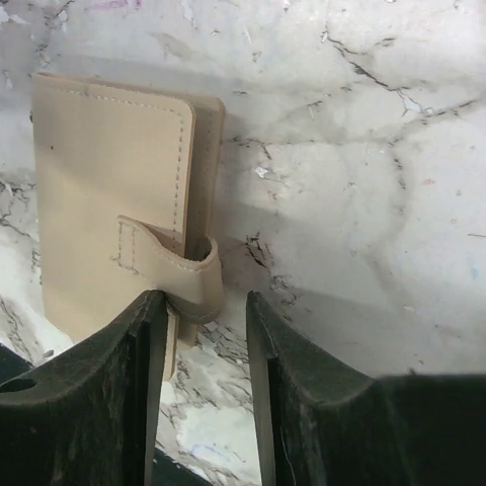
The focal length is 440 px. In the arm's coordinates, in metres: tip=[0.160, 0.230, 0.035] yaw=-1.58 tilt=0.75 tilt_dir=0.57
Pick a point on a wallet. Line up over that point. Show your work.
Wallet: pixel (127, 139)
Where the gripper would land: (204, 301)
Error right in the picture ~ -0.024 m
Error up in the picture ~ 0.054 m
Picture right, in the arm's axes = (cos(yaw), sin(yaw)) = (cos(-1.58), sin(-1.58)) = (-0.009, -1.000)
Picture up, in the arm's axes = (-sin(yaw), cos(yaw)) = (1.000, -0.009)
Move = error right * picture right + error up * picture up = -0.024 * (-0.009, -1.000) + 0.054 * (1.000, -0.009) = (0.054, 0.024) m
Target = tip + move = (0.160, 0.230) + (0.054, 0.024) = (0.214, 0.254) m
Distance to move = sqrt(0.054**2 + 0.024**2) = 0.059 m
Lined up to begin with (within 0.02 m)? 0.059 >= 0.02, so no
